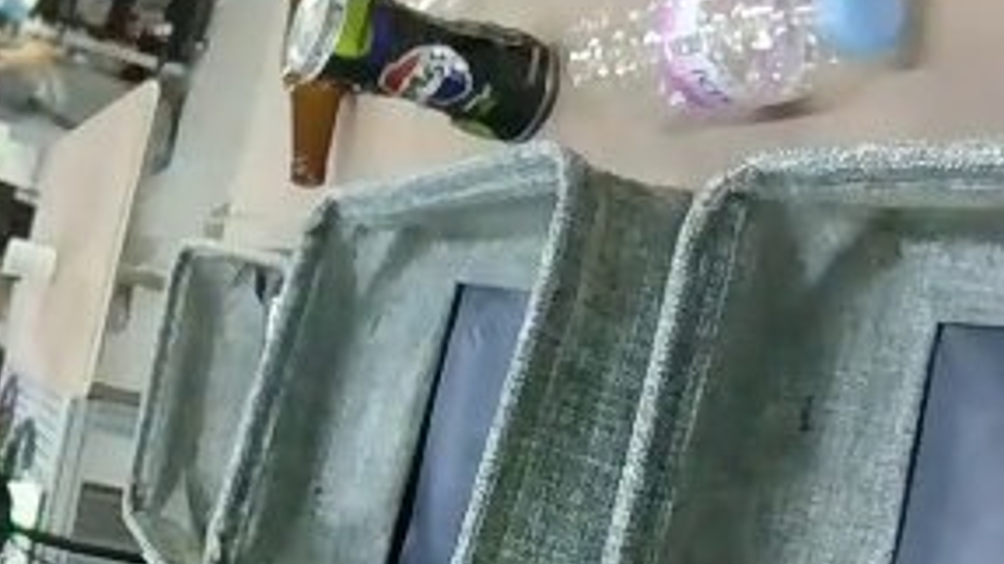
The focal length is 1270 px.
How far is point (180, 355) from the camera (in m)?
0.964
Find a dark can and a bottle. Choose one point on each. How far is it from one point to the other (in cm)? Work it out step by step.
Dark can: pixel (488, 78), depth ≈ 63.9 cm
Bottle: pixel (736, 43), depth ≈ 43.8 cm
Gap across the image ≈ 8.2 cm
Depth gap = 63.9 − 43.8 = 20.1 cm
Distance = √(gap across the image² + depth gap²) = √(8.2² + 20.1²) = 21.7 cm
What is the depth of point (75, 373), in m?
2.381
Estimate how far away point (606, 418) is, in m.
0.430
